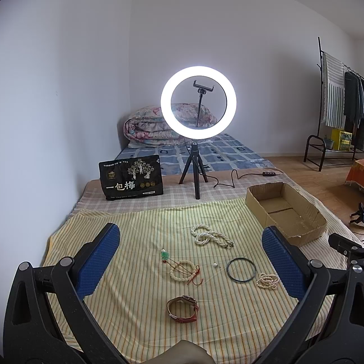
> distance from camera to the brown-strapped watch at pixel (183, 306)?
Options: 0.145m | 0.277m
0.277m
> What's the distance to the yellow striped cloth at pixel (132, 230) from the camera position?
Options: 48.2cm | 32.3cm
48.2cm
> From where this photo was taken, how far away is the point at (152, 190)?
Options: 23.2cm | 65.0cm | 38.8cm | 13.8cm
65.0cm
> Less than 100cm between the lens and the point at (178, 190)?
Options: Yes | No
Yes
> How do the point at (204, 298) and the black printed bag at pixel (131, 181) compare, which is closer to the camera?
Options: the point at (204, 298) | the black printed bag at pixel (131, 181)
the point at (204, 298)
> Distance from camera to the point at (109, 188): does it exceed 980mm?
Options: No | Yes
No
